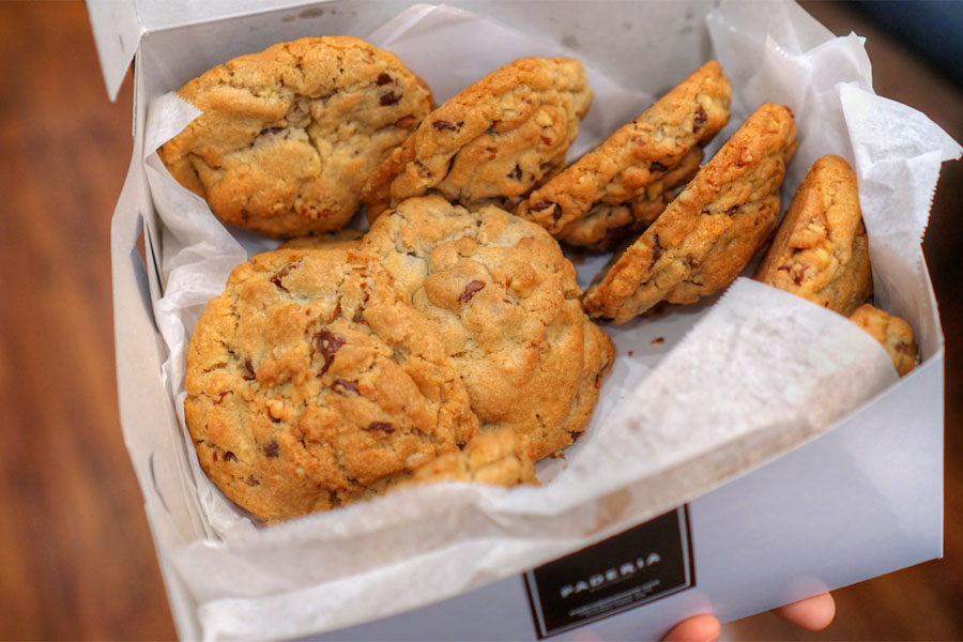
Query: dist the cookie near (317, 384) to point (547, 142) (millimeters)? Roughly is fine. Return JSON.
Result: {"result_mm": 125}
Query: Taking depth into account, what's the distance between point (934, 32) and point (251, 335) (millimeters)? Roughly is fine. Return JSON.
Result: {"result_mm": 312}
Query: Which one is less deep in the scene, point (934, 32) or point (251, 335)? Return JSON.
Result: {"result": "point (251, 335)"}
